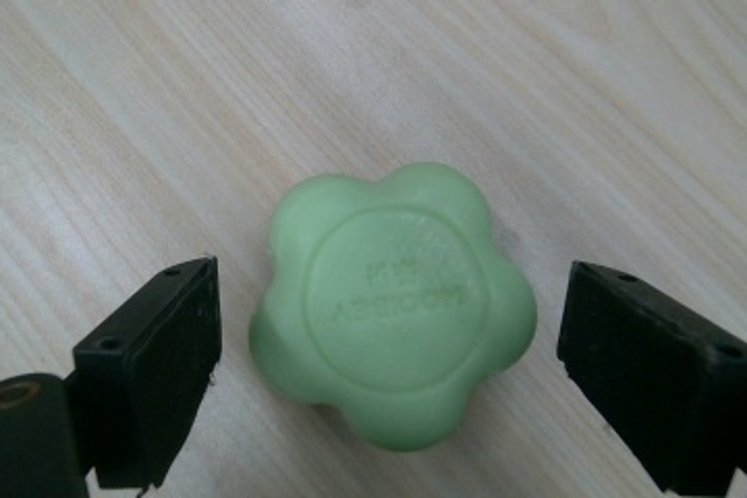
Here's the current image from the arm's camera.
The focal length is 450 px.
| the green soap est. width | 6.2 cm |
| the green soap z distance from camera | 9.5 cm |
